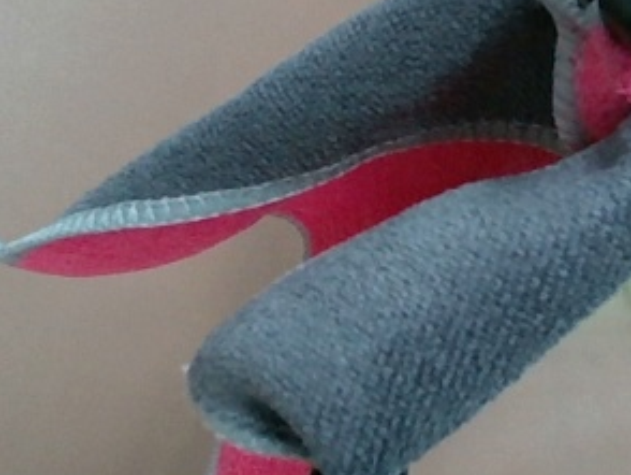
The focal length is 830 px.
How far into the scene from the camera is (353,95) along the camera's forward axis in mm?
186

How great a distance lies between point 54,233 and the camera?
0.200 metres

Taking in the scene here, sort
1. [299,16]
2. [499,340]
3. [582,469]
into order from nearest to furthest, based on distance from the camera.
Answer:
[499,340], [582,469], [299,16]

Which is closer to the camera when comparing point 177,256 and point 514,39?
point 514,39

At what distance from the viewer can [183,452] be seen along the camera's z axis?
506mm

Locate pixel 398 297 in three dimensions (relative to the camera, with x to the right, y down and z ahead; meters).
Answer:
(0.015, 0.010, 0.145)

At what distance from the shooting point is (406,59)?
18.1cm

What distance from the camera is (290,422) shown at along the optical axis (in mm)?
140

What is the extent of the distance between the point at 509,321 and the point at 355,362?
2.7 cm

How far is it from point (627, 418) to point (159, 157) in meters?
0.674

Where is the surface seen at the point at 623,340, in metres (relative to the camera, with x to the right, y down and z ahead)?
(0.310, 0.104, 0.818)

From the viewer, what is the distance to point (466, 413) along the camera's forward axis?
0.144 meters

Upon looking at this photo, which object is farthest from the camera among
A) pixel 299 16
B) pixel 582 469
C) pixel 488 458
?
pixel 299 16

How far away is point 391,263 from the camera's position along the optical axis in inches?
5.85

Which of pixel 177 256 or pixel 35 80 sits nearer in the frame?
pixel 177 256

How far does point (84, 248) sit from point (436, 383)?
0.317ft

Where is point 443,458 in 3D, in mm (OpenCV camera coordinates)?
(94, 159, 611)

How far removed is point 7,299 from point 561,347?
0.481 meters

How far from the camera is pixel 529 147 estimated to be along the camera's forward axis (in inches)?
7.60

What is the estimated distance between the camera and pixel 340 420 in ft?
0.454

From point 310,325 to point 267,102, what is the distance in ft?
0.215

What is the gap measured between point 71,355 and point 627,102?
16.27 inches
